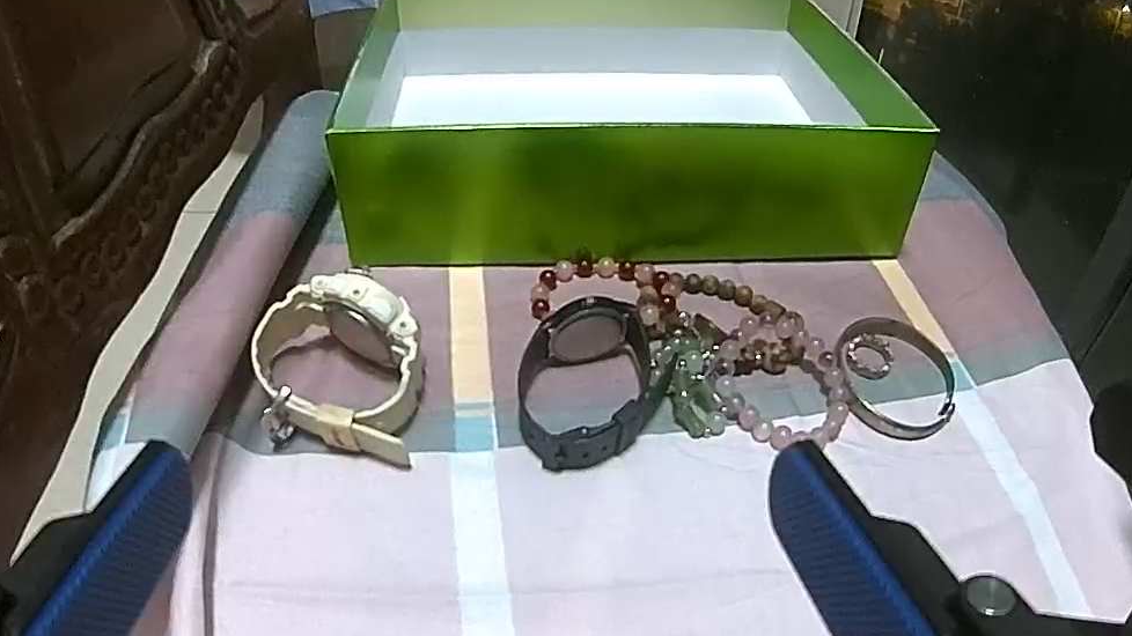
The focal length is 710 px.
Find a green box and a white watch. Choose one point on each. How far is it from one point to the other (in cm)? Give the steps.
Green box: at (685, 157), depth ≈ 28.5 cm
White watch: at (370, 319), depth ≈ 25.7 cm
Gap across the image ≈ 14.0 cm
Depth gap = 28.5 - 25.7 = 2.8 cm
Total distance = √(gap across the image² + depth gap²) = √(14.0² + 2.8²) = 14.3 cm
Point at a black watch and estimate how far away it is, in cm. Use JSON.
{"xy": [589, 330], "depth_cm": 26.8}
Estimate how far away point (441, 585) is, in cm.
20.3
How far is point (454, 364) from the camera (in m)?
0.28
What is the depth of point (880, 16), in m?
1.16
